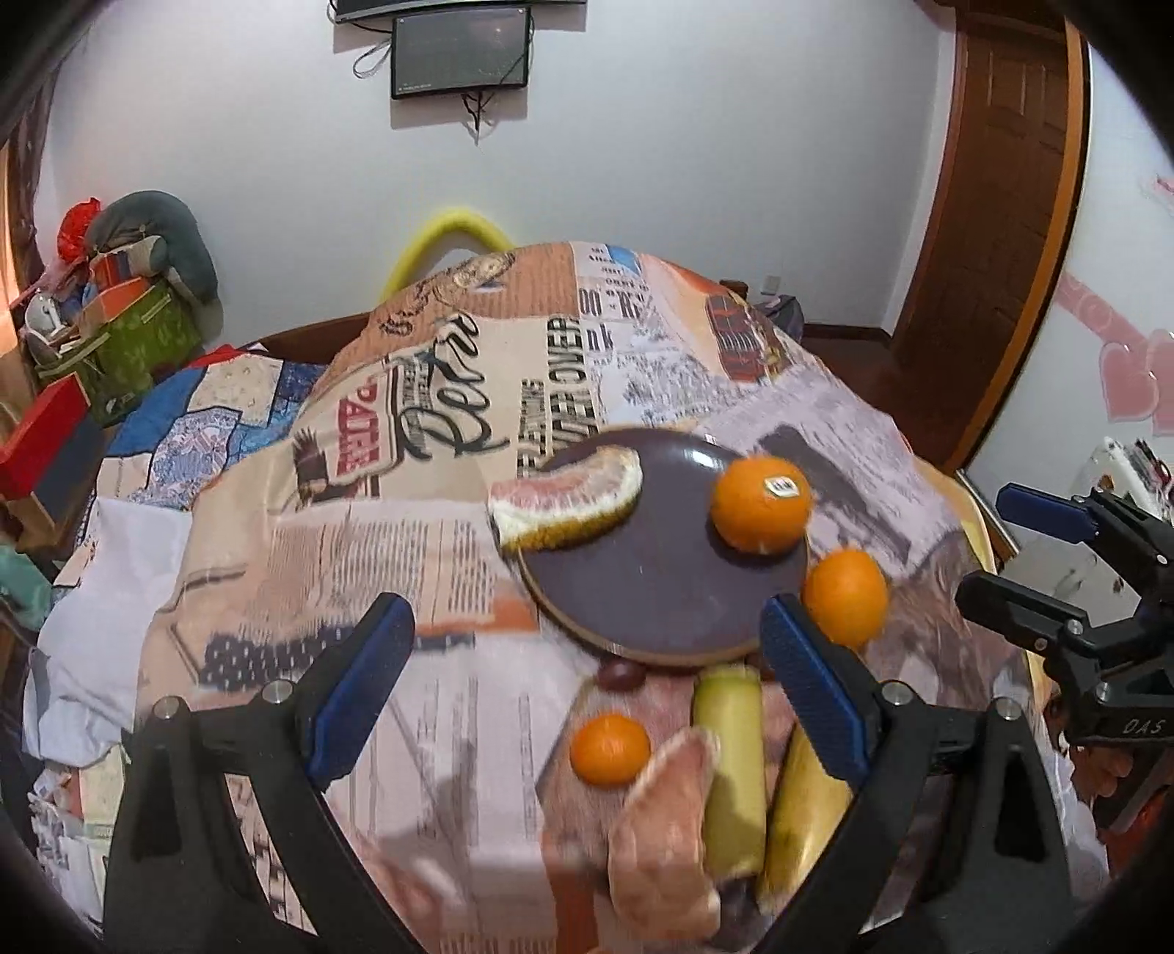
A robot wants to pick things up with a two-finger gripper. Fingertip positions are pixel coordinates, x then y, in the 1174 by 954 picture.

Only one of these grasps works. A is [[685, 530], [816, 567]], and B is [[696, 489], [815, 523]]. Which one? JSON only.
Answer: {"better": "B", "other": "slips"}

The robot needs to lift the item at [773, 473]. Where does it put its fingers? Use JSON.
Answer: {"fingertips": [[697, 487], [815, 542]]}

